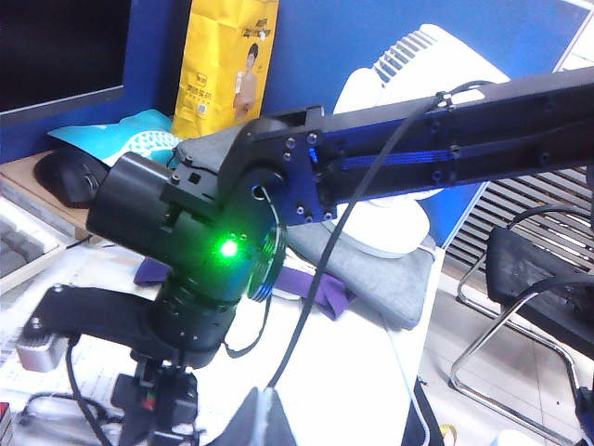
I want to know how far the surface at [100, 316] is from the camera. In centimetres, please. 28.8 centimetres
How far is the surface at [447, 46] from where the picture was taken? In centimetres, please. 53.9 centimetres
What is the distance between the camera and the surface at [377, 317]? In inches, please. 23.1 inches
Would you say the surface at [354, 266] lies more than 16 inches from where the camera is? yes
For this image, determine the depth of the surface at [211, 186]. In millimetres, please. 259 millimetres
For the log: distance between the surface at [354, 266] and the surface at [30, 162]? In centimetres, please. 46.2 centimetres
